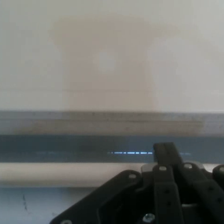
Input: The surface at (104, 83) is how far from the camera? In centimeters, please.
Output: 26.3 centimeters
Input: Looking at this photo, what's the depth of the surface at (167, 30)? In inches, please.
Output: 11.6 inches
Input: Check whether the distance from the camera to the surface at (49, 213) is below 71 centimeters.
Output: yep
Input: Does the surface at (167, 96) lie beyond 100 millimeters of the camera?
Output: yep
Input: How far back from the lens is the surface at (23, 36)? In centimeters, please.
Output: 28.6 centimeters
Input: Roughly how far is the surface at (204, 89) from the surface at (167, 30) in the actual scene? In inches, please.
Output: 3.1 inches
